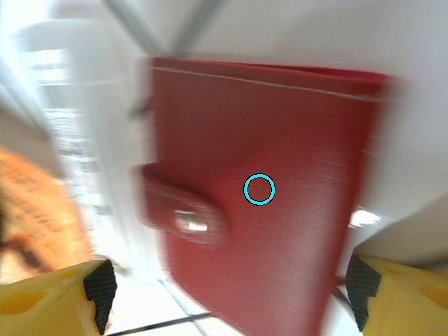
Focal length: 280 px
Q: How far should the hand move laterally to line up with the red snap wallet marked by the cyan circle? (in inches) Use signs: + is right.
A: 0.3
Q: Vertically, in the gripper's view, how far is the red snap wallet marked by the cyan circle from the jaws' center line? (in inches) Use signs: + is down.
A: -1.3
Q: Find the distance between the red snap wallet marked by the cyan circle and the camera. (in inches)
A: 3.1
